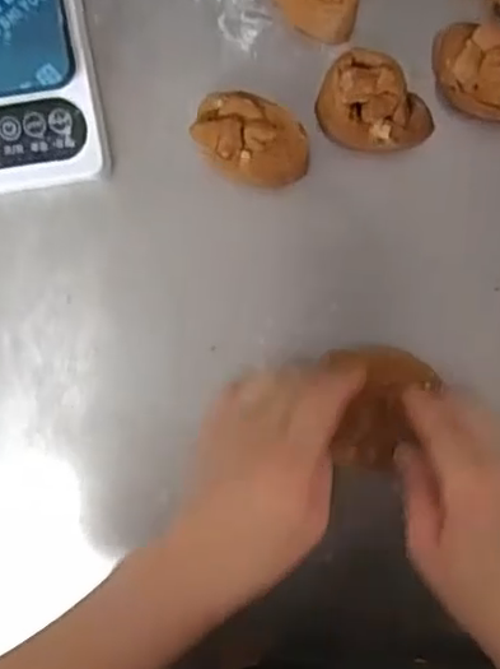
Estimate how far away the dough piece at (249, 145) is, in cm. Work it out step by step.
Endpoints: (191, 138), (308, 138)
True span ≈ 6.8 cm
Span in the image = 308 − 191 = 117 px
Focal length ≈ 740 px
Distance from the camera = focal length × true span / span in the image = 740 × 6.8 / 117 = 43.0 cm
